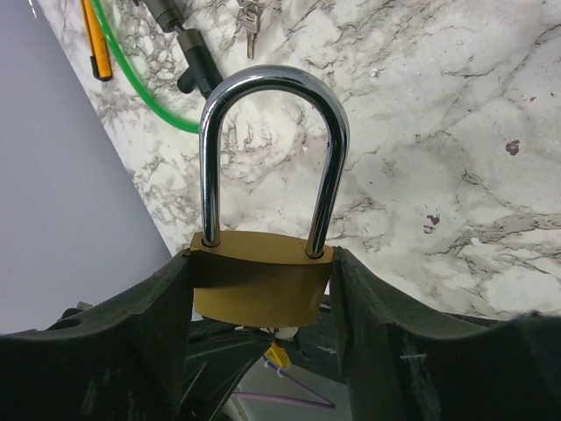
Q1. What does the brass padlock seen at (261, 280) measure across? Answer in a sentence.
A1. I'd estimate 5 centimetres.

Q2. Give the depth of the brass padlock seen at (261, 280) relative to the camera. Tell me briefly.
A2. 13 centimetres, roughly.

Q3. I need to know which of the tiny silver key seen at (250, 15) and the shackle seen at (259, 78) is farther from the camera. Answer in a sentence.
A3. That would be the tiny silver key.

